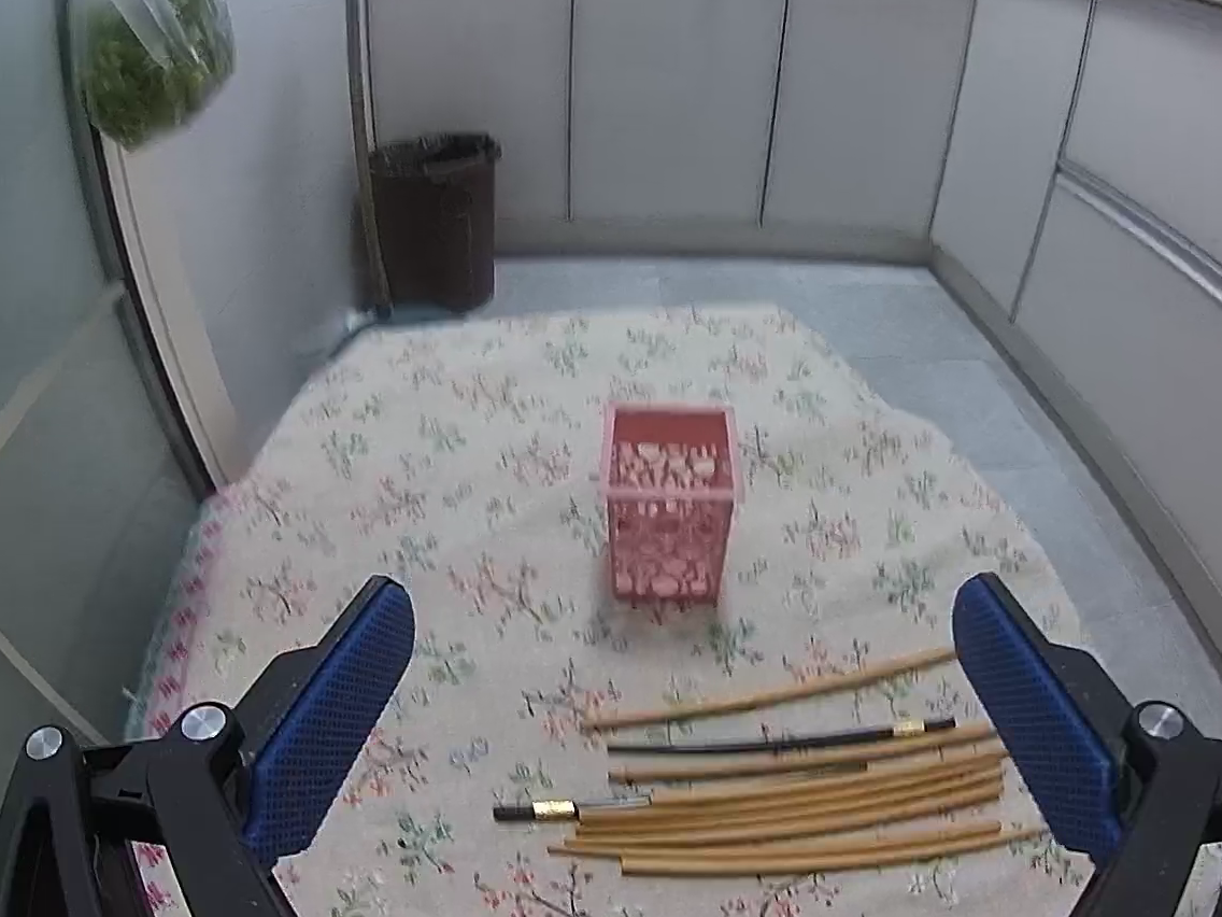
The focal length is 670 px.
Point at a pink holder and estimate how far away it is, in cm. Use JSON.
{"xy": [667, 495], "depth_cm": 34.6}
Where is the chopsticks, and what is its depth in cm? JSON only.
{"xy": [795, 788], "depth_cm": 30.4}
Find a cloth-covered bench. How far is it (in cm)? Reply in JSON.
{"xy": [471, 448], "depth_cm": 49.9}
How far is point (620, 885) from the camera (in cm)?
25.9
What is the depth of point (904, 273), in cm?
147.5
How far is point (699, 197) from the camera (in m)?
1.345
